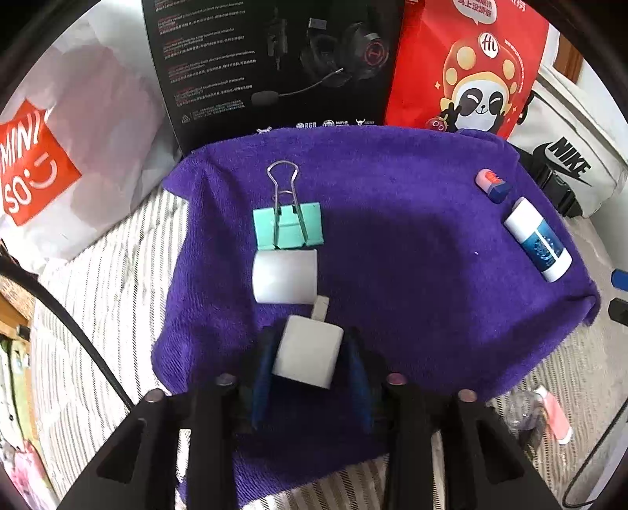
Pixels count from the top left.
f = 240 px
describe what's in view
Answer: A gripper holds a white block over a purple cloth with a binder clip, a white cylinder, an eraser and a glue stick-like tube on it, with bags and a headset box around the edges.
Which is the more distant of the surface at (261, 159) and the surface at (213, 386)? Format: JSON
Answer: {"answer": "surface at (261, 159)"}
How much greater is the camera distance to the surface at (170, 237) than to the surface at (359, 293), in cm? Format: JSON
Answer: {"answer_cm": 2.6}
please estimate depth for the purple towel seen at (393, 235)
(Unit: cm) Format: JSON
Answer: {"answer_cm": 16.0}
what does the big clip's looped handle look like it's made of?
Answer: It looks like shiny metal wire.
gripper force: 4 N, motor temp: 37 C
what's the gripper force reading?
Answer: The gripper force is 4 N.
